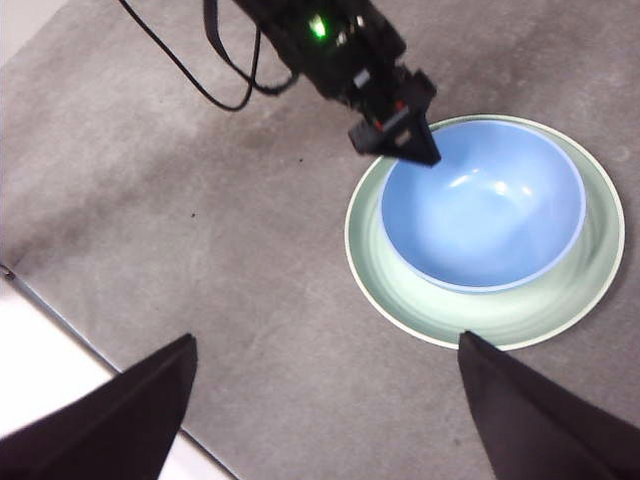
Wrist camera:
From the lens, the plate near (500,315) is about 329 mm away.
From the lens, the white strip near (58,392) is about 414 mm away.
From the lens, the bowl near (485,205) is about 373 mm away.
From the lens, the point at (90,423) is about 79 mm away.
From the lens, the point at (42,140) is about 588 mm away.
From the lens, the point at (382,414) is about 327 mm away.
